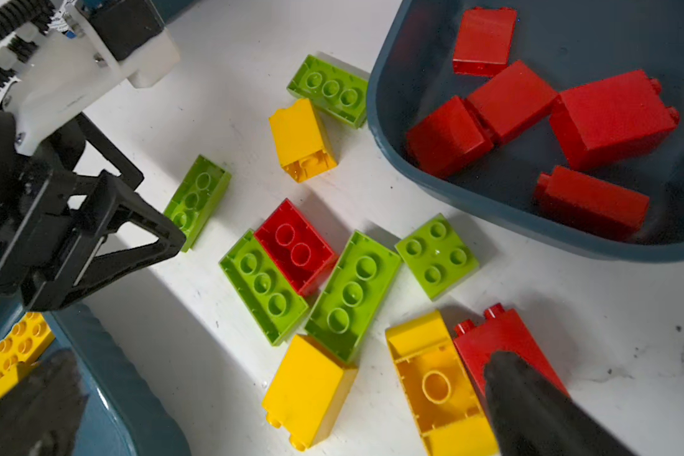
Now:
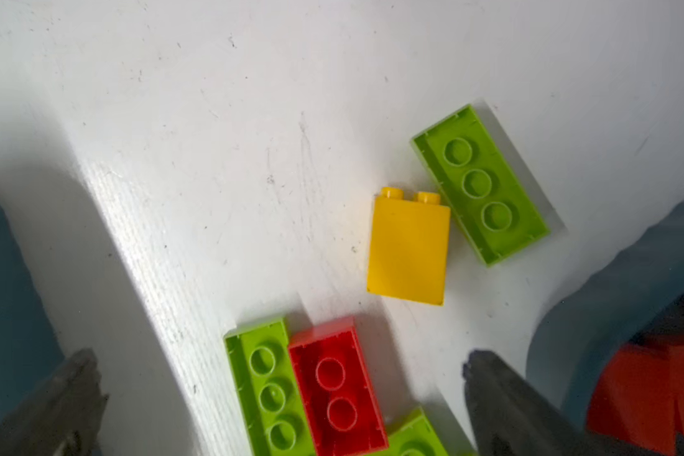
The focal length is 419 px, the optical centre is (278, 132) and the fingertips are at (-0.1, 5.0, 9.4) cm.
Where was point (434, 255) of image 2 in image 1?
[310, 122]
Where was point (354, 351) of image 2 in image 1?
[294, 212]
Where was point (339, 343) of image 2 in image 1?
[283, 212]
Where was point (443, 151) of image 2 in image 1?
[306, 84]
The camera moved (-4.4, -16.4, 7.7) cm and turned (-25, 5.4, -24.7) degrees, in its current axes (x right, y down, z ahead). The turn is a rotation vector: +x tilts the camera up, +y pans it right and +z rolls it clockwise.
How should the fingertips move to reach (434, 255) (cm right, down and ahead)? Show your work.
Match in image 1: (310, 122)
Lens distortion: small
Corrected for the turn = (310, 122) rotated by (25, -5.4, 24.7) degrees = (316, -61)
Parallax in y = -61 - 255 = -316 px
Pixels from centre = -61 - 132 = -193 px
Depth = (focal length * move down - pixels from centre * move ahead) / parallax = (419 * (-16.4) - (-193) * 7.7) / (-316) = (-6871.6 - (-1486.1)) / (-316) = -5385.5 / (-316) = 17.0 cm
Right of the camera ~ 6.3 cm
Down from the camera ~ 4.7 cm
From the fingertips = (right, down, depth) - fingertips = (6.3, 4.7, 17.0) - (-0.1, 5.0, 9.4) = (6.4, -0.3, 7.6) cm
Between the fingers? no
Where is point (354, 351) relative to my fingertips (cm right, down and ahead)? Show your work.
Match in image 1: (294, 212)
Lens distortion: small
Corrected for the turn = (294, 212) rotated by (25, -5.4, 24.7) degrees = (259, 22)
Parallax in y = 22 - 351 = -329 px
Pixels from centre = 22 - 132 = -110 px
Depth = (focal length * move down - pixels from centre * move ahead) / parallax = (419 * (-16.4) - (-110) * 7.7) / (-329) = (-6871.6 - (-847)) / (-329) = -6024.6 / (-329) = 18.3 cm
Right of the camera ~ 3.3 cm
Down from the camera ~ 9.0 cm
From the fingertips = (right, down, depth) - fingertips = (3.3, 9.0, 18.3) - (-0.1, 5.0, 9.4) = (3.4, 4.0, 8.9) cm
Between the fingers? no
